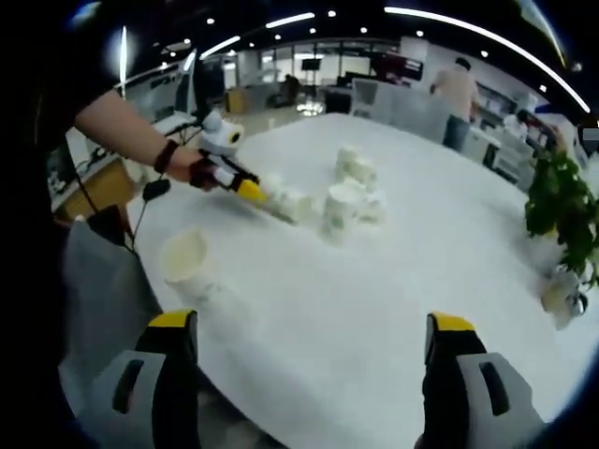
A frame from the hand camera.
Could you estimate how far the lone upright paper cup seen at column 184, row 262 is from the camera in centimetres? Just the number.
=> 18.2
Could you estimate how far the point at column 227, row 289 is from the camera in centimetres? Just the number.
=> 25.8
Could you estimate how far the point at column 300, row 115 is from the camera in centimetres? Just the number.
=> 403.6
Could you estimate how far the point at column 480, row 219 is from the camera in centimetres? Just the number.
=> 38.3
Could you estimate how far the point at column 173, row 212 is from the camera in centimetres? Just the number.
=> 38.3
